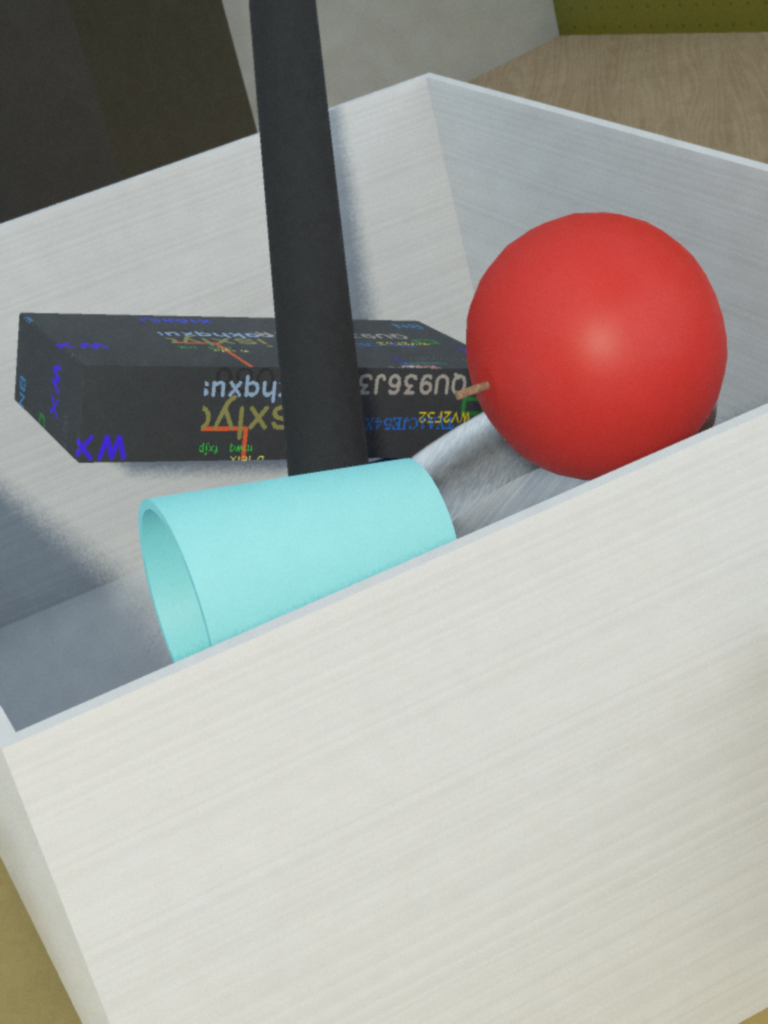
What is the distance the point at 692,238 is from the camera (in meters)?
0.645

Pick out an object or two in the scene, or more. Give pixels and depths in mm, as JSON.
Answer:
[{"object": "cup", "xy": [280, 545], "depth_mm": 498}]

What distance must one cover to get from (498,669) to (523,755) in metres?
0.025

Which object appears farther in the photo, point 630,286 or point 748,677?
point 630,286

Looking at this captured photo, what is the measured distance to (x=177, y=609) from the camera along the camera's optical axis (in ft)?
1.792

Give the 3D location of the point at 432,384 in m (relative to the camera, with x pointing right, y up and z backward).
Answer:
(0.018, 0.048, -0.694)

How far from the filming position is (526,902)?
45.2 centimetres

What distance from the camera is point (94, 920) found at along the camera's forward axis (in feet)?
1.317

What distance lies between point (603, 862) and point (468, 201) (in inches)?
16.46

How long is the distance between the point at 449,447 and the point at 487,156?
18.2 cm

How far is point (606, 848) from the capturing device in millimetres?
457

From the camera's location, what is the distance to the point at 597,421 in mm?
517

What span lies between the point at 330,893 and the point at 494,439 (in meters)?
0.247

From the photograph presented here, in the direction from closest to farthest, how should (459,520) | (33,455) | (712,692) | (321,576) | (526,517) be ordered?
(526,517)
(712,692)
(321,576)
(459,520)
(33,455)

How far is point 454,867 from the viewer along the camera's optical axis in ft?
1.439

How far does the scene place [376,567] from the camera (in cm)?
50.8

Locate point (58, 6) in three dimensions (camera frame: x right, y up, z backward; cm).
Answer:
(-32.3, 50.1, -181.9)

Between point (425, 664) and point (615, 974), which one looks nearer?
point (425, 664)
